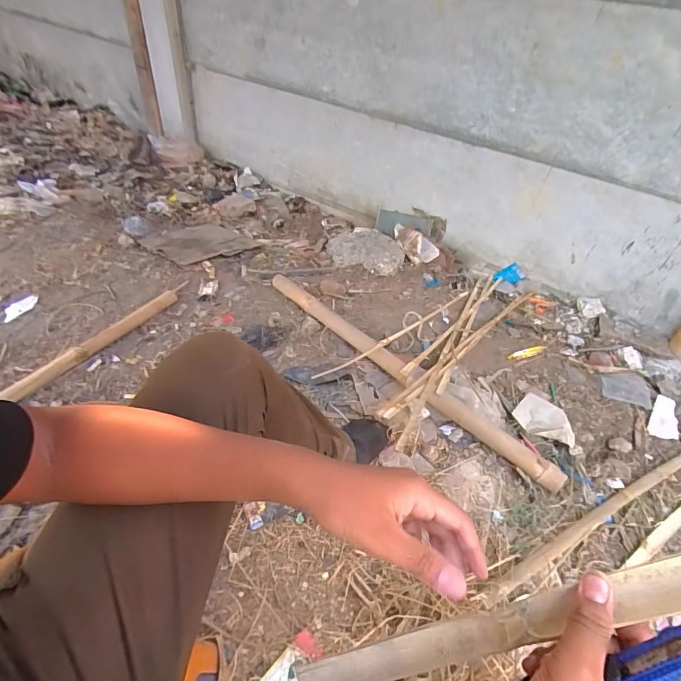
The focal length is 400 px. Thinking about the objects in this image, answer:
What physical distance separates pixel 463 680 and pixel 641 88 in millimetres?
1308

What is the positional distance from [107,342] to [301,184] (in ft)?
3.651

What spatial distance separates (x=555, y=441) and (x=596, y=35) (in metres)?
1.013

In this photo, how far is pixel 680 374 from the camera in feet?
3.553

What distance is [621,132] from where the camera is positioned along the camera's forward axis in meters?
1.010

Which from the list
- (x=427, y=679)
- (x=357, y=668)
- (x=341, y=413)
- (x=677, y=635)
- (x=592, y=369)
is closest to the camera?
(x=677, y=635)

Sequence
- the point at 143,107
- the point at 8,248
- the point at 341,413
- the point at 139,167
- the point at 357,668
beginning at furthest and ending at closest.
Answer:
the point at 143,107 → the point at 139,167 → the point at 8,248 → the point at 341,413 → the point at 357,668

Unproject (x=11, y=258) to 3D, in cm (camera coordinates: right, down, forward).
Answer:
(-95.9, -24.3, 126.7)

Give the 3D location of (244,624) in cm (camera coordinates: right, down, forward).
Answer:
(-14.5, 44.4, 63.8)

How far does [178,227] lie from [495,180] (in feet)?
3.804

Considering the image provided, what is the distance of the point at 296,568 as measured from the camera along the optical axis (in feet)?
2.304

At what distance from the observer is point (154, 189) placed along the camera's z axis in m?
1.750

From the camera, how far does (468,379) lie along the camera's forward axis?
41.15 inches

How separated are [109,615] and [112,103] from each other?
8.479 ft

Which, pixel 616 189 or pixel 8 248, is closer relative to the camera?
pixel 616 189

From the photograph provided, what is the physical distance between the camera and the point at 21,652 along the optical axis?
32.1 cm

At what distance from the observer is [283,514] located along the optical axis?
0.765 meters

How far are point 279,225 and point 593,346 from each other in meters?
1.266

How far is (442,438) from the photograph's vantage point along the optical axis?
0.927 m

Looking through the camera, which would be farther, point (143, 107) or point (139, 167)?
point (143, 107)

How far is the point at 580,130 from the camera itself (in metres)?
1.069

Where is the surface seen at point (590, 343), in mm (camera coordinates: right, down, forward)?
(781, 9, 1168)

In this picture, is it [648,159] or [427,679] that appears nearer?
[427,679]
